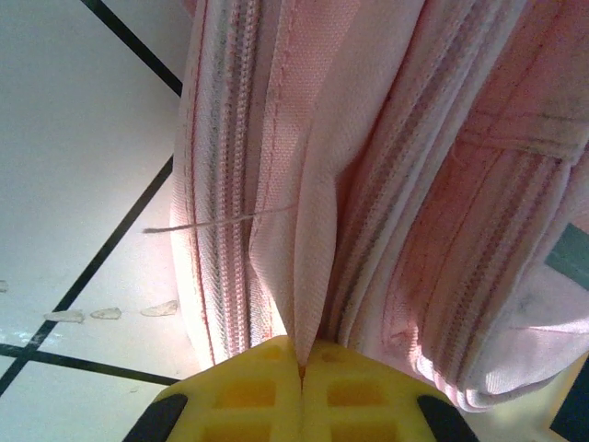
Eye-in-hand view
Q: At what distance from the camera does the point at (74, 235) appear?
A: The camera is 11.6 cm from the point at (74, 235).
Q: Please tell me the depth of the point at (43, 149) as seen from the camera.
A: The camera is 10.2 cm from the point at (43, 149).
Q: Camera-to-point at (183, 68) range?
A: I'd say 11.9 cm.
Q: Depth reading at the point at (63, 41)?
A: 9.6 cm.
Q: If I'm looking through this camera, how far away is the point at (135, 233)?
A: 12.9 cm from the camera.
